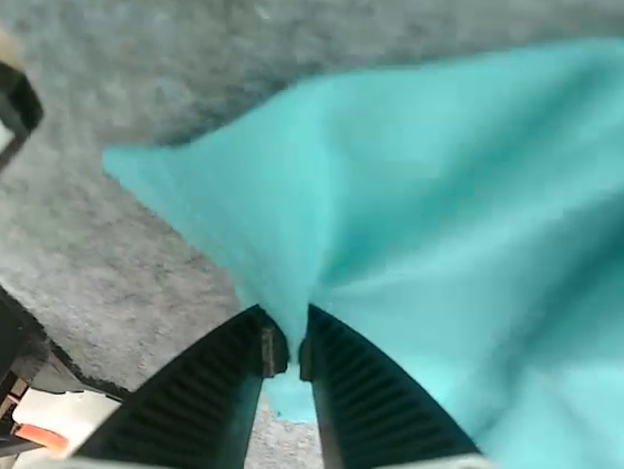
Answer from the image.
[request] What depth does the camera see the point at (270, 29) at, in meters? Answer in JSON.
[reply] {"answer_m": 0.076}
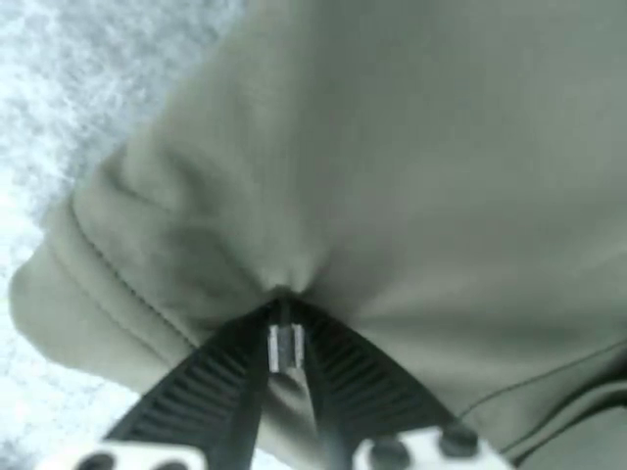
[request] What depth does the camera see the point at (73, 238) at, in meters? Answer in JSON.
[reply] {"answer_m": 0.099}
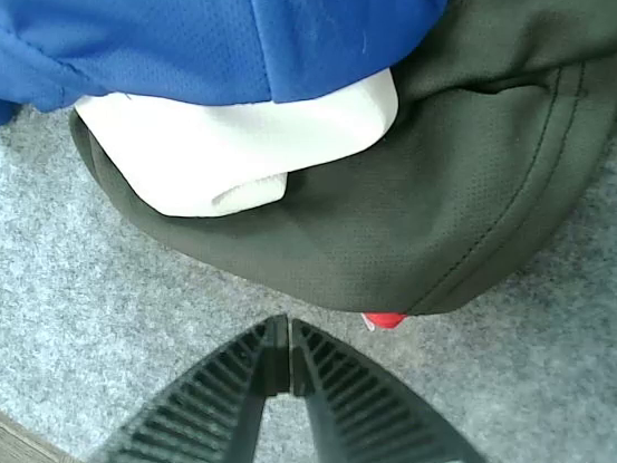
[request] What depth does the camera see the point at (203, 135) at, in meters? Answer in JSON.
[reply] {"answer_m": 0.142}
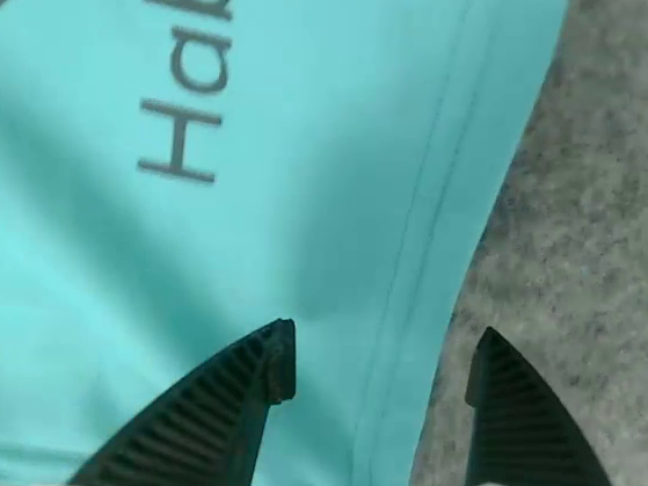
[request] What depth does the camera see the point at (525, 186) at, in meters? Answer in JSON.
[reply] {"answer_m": 0.131}
